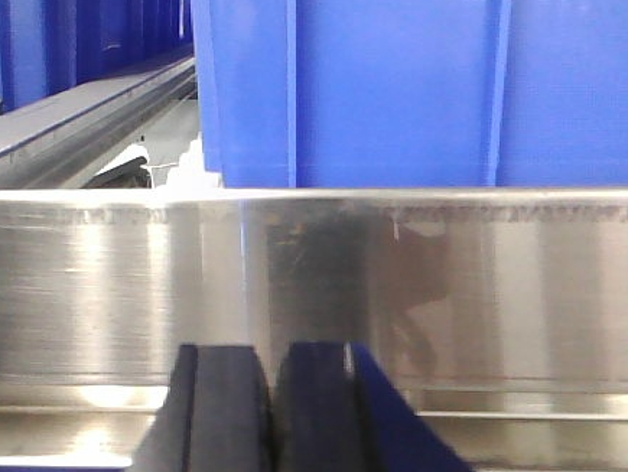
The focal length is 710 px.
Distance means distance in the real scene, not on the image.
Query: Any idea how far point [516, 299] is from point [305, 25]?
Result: Around 11.0 cm
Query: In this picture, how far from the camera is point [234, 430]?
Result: Around 8.9 cm
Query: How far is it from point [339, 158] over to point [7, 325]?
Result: Around 12.2 cm
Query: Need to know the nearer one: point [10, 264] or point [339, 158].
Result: Point [10, 264]
